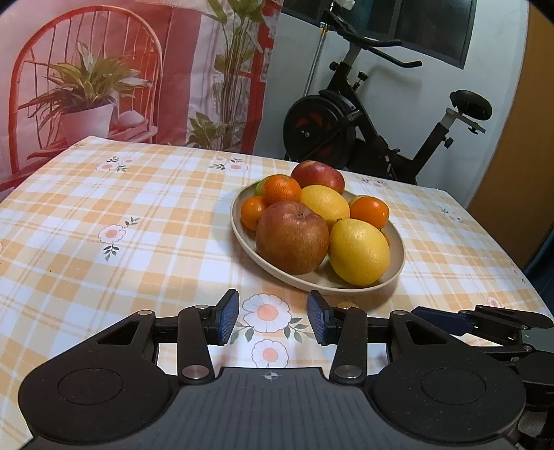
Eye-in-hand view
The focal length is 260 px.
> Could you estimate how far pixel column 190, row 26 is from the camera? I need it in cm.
The camera is 51.5 cm from pixel column 190, row 26.
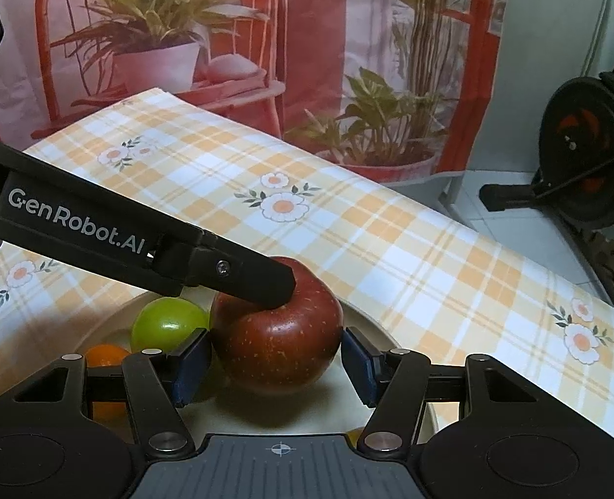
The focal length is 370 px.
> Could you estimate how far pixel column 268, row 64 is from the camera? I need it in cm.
The camera is 57.3 cm from pixel column 268, row 64.
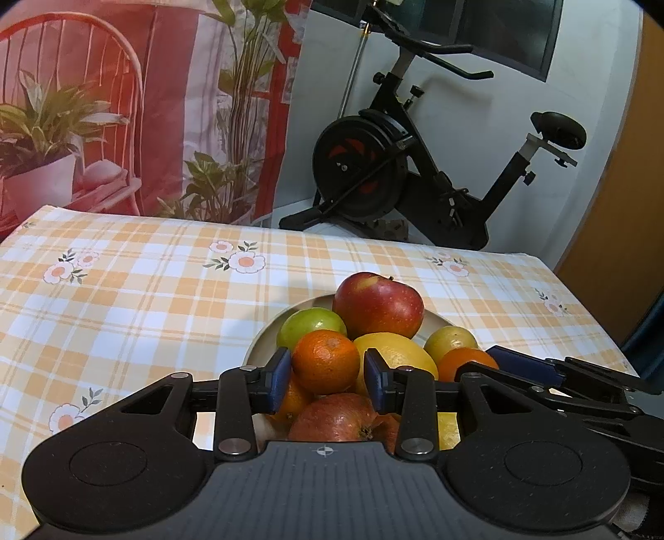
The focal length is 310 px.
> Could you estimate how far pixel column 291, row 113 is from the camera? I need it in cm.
The camera is 125.7 cm from pixel column 291, row 113.
